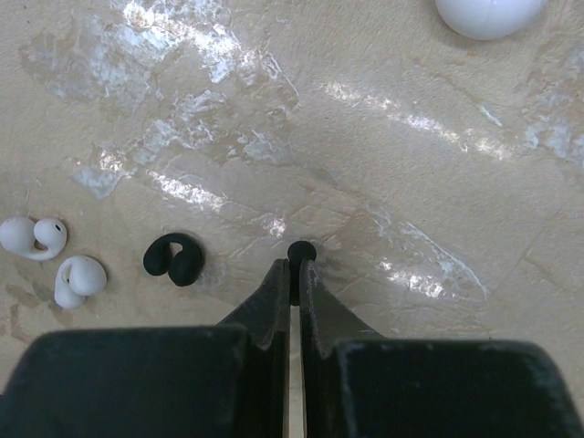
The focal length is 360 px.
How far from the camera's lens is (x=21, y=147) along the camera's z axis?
16.8 cm

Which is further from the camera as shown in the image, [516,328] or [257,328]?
[516,328]

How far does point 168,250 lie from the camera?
0.551 ft

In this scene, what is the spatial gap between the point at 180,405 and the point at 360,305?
144mm

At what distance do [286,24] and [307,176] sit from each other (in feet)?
0.203

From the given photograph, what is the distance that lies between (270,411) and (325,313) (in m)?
0.031

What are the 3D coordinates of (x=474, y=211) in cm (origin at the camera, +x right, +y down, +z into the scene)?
(7.4, -0.6, 15.2)

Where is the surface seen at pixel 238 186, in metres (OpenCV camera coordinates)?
(-0.027, -0.017, 0.160)

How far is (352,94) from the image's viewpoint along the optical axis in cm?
14.7

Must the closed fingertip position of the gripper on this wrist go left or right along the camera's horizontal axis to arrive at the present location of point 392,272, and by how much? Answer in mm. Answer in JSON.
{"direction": "right", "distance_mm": 43}

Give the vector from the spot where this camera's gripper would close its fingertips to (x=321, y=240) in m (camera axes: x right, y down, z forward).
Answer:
(0.011, -0.011, 0.012)

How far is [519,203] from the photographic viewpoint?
5.86 inches

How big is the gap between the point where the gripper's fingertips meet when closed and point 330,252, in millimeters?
21

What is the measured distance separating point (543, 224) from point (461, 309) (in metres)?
0.050

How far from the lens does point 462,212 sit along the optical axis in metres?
0.152

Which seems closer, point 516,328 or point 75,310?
point 516,328

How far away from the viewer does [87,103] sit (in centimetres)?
16.0

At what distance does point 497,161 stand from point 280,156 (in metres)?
0.090

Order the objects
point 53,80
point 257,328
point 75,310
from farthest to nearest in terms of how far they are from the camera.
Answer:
1. point 75,310
2. point 53,80
3. point 257,328

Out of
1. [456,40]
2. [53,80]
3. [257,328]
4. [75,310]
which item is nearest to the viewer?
[257,328]

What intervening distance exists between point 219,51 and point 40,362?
145 millimetres

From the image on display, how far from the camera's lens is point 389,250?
15.9 centimetres

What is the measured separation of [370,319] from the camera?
168 millimetres

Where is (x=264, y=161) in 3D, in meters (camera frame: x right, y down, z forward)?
(-0.015, -0.027, 0.157)

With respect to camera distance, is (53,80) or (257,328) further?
(53,80)

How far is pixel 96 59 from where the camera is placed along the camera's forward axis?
0.155 m

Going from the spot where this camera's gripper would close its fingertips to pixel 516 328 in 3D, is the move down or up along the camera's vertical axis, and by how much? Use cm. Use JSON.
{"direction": "down", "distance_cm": 2.9}
